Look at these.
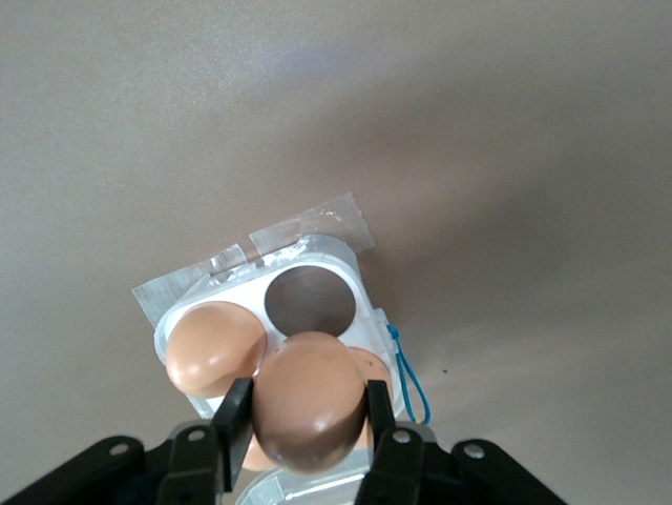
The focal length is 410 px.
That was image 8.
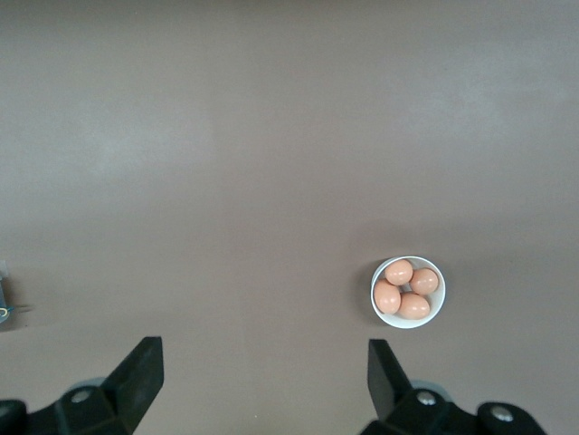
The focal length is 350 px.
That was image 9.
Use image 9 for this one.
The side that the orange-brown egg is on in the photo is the right.
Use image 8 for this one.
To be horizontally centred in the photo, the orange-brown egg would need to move right.
